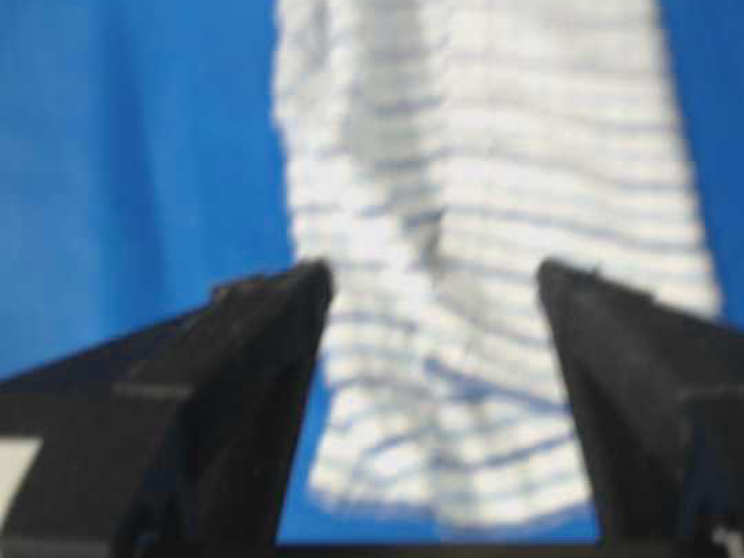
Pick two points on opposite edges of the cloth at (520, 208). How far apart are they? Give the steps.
True size ≈ 18.2 cm
Endpoints: (293, 231), (693, 192)
Size in the image = √((693 − 293)² + (231 − 192)²) = 402 px
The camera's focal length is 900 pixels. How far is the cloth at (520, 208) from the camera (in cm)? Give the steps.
Distance from the camera = focal length × true size / size in the image = 900 × 18.2 / 402 = 40.7 cm
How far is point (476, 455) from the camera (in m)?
0.356
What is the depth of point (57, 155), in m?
0.408
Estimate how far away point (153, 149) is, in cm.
41.0
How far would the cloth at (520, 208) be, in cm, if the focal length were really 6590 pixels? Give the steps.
Distance from the camera = focal length × true size / size in the image = 6590 × 18.2 / 402 = 298.4 cm
